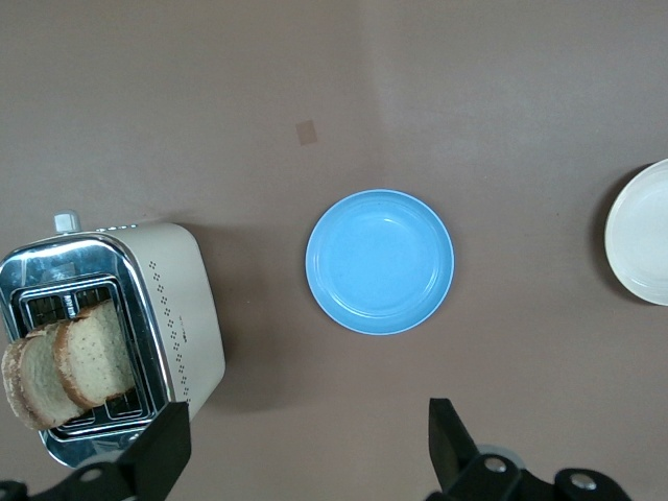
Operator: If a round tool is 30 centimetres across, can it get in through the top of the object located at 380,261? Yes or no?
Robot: No
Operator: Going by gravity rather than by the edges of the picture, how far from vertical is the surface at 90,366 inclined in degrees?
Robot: 29
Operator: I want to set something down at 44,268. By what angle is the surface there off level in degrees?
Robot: 2
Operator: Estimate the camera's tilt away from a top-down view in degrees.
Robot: 8
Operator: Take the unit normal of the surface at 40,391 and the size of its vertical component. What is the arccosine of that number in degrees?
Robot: 81
